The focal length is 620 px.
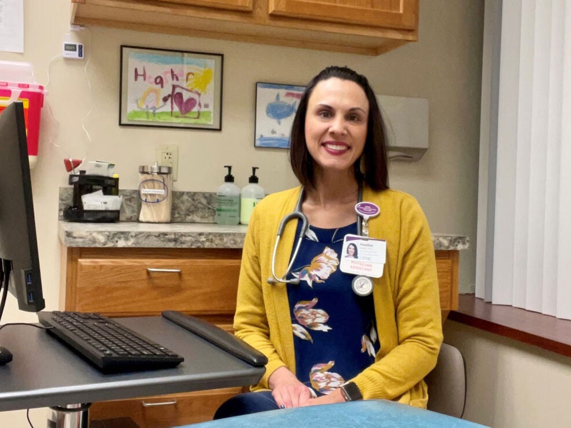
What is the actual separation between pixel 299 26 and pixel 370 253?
1019 mm

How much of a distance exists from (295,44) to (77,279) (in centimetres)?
131

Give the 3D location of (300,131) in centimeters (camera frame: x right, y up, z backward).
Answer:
(4, 23, -175)

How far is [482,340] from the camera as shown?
2121 mm

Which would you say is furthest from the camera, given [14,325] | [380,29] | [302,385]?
[380,29]

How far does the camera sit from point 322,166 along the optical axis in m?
1.70

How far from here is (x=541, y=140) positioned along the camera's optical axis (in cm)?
217

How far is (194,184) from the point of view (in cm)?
242

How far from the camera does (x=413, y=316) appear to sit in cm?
157

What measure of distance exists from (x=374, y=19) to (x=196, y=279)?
1136 mm

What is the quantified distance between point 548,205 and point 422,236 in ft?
2.51

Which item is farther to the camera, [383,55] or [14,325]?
[383,55]

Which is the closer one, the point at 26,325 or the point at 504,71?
the point at 26,325

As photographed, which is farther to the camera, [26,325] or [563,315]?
[563,315]

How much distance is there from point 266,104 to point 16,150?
1666 mm

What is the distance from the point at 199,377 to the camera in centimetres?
88

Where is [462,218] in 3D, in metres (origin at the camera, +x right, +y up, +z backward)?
(0.78, -0.02, -2.75)

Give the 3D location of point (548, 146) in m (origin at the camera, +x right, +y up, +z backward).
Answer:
(0.90, 0.23, -2.13)

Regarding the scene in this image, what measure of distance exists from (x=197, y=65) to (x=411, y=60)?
0.93 m

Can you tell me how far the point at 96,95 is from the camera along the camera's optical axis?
2.31 metres

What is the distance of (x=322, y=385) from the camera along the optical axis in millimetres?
1543

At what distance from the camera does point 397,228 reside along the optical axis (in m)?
1.62

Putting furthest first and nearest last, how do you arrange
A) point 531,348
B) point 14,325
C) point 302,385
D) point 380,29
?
point 380,29
point 531,348
point 302,385
point 14,325
